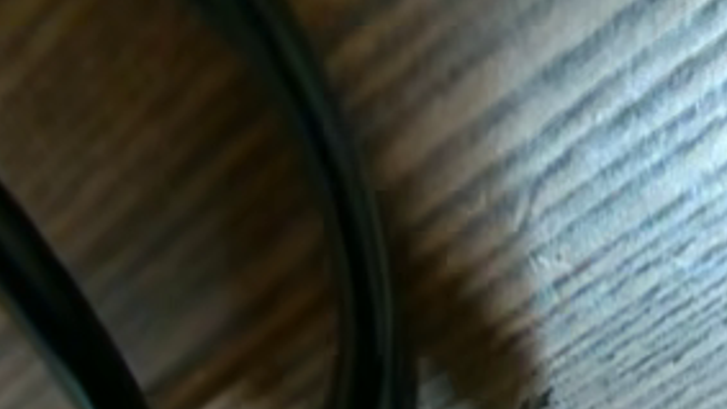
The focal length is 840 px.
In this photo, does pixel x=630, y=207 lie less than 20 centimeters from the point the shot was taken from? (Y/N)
Y
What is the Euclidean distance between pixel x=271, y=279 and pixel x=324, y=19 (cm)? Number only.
2.9
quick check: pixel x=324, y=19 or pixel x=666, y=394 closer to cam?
pixel x=324, y=19
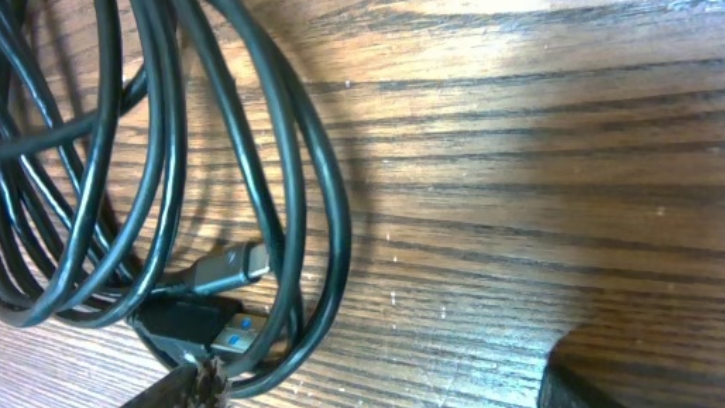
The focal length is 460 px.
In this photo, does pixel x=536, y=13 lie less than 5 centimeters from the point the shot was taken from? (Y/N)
N
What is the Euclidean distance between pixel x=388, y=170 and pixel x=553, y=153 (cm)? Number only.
3.5
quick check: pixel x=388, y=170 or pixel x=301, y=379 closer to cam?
pixel x=388, y=170
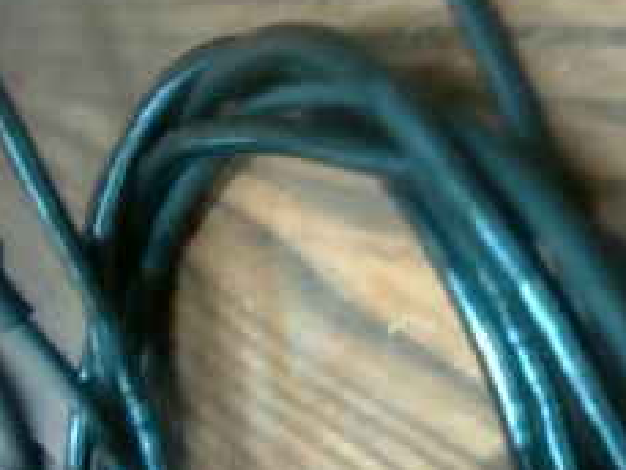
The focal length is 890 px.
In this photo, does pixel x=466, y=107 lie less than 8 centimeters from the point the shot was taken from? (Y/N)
N
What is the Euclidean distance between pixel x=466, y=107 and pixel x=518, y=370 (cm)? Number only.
3.1
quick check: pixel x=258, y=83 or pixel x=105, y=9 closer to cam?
pixel x=258, y=83
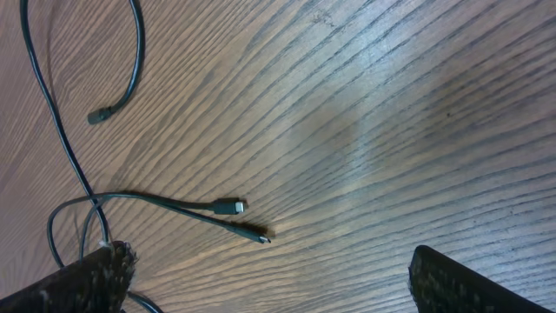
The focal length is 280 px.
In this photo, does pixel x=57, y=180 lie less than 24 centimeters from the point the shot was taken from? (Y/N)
N
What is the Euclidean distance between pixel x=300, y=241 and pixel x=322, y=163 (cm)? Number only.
6.7
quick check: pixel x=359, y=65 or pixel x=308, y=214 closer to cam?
pixel x=359, y=65
